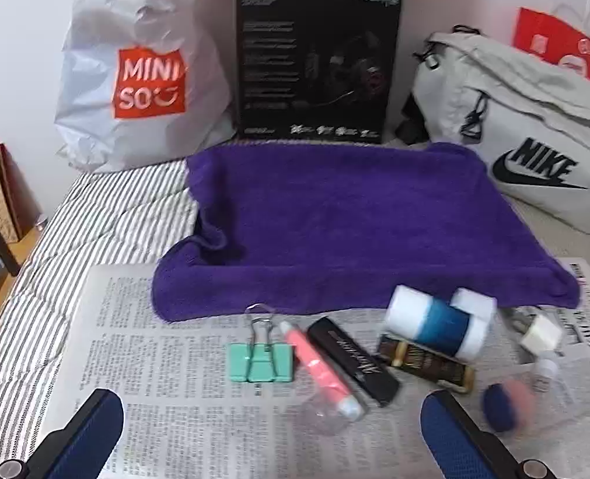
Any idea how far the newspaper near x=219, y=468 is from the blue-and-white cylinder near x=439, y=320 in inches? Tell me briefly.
7.0 inches

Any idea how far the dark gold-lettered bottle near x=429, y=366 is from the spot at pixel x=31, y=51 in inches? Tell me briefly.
28.8 inches

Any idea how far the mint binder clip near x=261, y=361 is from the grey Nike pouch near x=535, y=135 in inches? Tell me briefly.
16.9 inches

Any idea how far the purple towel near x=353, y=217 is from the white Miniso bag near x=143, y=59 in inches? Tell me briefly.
11.4 inches

